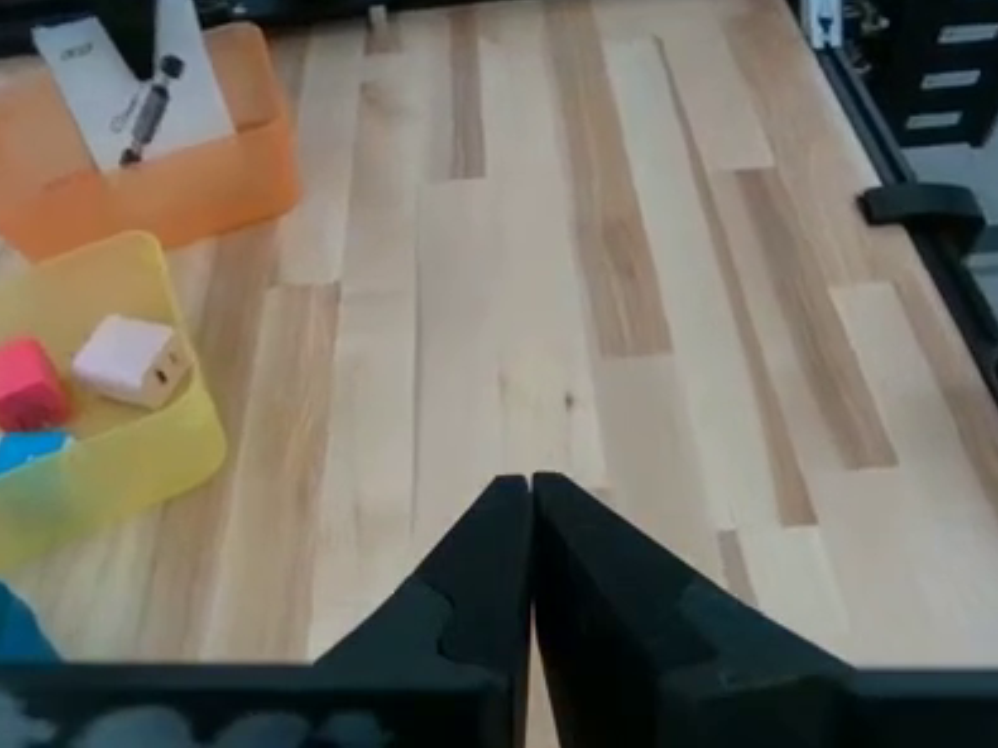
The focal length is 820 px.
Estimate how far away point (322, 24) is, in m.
0.68
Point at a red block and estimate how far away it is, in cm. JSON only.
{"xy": [26, 398], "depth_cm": 40.9}
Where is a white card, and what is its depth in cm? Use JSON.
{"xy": [160, 117], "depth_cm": 47.8}
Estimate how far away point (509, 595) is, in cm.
7.1
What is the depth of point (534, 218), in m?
0.50
